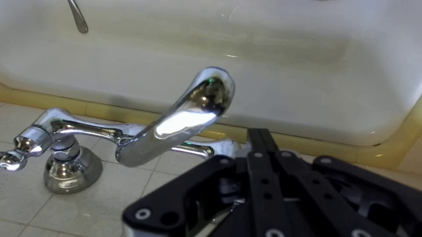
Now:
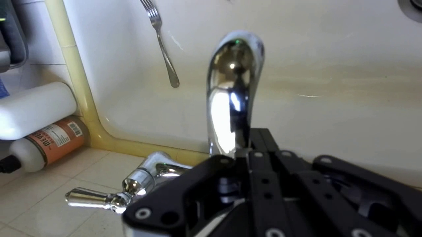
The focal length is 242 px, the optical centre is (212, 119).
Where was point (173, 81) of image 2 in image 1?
[80, 26]
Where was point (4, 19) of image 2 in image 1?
out of view
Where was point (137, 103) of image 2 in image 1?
[36, 49]
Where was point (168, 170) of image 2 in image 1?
[65, 126]
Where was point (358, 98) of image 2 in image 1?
[258, 60]
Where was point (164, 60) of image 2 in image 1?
[67, 1]
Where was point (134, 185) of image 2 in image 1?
[27, 143]
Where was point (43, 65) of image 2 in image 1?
out of view
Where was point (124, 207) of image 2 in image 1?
[17, 164]
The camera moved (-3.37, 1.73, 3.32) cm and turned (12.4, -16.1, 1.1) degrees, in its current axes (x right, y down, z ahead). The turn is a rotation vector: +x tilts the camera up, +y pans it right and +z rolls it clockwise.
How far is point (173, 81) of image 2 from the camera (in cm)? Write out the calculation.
In image 1: (80, 26)
Lens distortion: small
Without the rotation = (80, 26) rotated by (-12.4, 16.1, -1.1) degrees = (162, 90)
Parallax in x = 162 - 173 = -11 px
Pixels from centre = 162 - 212 = -50 px
Depth = (focal length * move right - pixels from centre * move ahead) / parallax = (242 * (-3.37) - (-50) * 3.32) / (-11) = (-815.54 - (-166)) / (-11) = -649.54 / (-11) = 59.0 cm
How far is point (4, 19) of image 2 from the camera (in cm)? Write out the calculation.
In image 1: out of view, so can't triangulate
Depth ~ 39.3 cm
